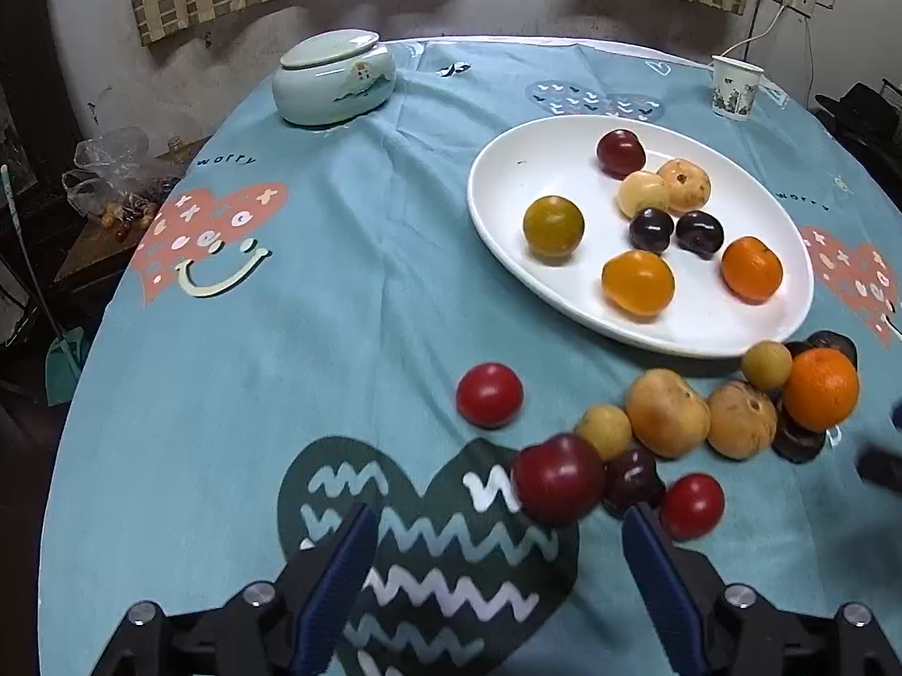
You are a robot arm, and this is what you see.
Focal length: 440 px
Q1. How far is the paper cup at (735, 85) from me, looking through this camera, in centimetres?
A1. 38.9 centimetres from the camera.

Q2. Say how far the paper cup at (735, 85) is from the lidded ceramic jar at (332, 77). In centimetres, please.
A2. Estimated: 47.6 centimetres.

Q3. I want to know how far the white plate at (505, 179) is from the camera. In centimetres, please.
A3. Roughly 29.4 centimetres from the viewpoint.

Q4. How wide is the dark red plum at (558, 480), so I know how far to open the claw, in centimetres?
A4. That'd be about 4.0 centimetres.

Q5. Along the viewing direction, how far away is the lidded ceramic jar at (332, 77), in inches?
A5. I'd estimate 12.5 inches.

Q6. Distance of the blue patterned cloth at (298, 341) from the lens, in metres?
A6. About 0.231 metres from the camera.

